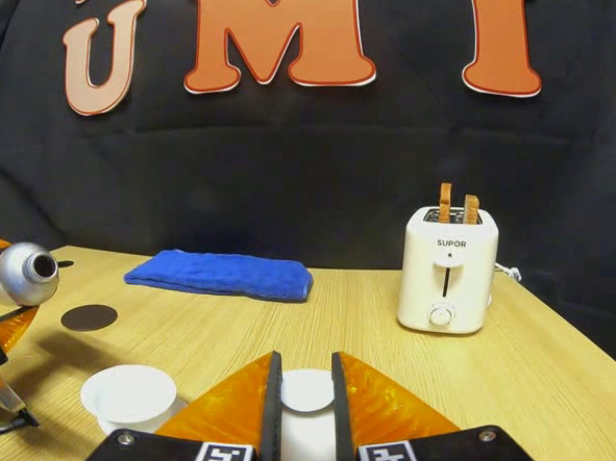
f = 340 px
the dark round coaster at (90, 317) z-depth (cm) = 45.3
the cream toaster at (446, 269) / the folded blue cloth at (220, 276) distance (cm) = 41.3
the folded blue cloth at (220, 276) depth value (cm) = 61.7
